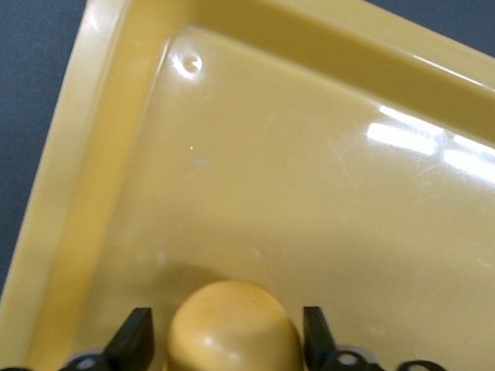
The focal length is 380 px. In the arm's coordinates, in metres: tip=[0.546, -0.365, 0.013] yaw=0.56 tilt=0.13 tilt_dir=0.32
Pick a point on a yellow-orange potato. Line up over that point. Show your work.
Yellow-orange potato: at (232, 345)
Going straight down, the gripper lands at: (228, 340)
Error right in the picture ≈ 0.001 m
Error up in the picture ≈ 0.016 m
Picture right, in the arm's axes = (cos(yaw), sin(yaw)) = (cos(0.56), sin(0.56)) = (0.847, 0.531)
Picture up, in the arm's axes = (-sin(yaw), cos(yaw)) = (-0.531, 0.847)
Move = error right * picture right + error up * picture up = 0.001 * (0.847, 0.531) + 0.016 * (-0.531, 0.847) = (-0.008, 0.014) m
Target = tip + move = (0.546, -0.365) + (-0.008, 0.014) = (0.538, -0.351) m
Distance to move = sqrt((-0.008)^2 + 0.014^2) = 0.016 m
Lined up already (within 0.02 m)? 0.016 < 0.02, so yes
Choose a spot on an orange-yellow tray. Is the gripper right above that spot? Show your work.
Orange-yellow tray: at (346, 233)
Going straight down, the gripper lands at: (228, 340)
Error right in the picture ≈ 0.060 m
Error up in the picture ≈ 0.041 m
Picture right, in the arm's axes = (cos(yaw), sin(yaw)) = (cos(0.56), sin(0.56)) = (0.847, 0.531)
Picture up, in the arm's axes = (-sin(yaw), cos(yaw)) = (-0.531, 0.847)
Move = error right * picture right + error up * picture up = 0.060 * (0.847, 0.531) + 0.041 * (-0.531, 0.847) = (0.029, 0.067) m
Target = tip + move = (0.546, -0.365) + (0.029, 0.067) = (0.575, -0.298) m
Distance to move = sqrt(0.029^2 + 0.067^2) = 0.073 m
Lined up (within 0.02 m)? 0.073 >= 0.02, so no
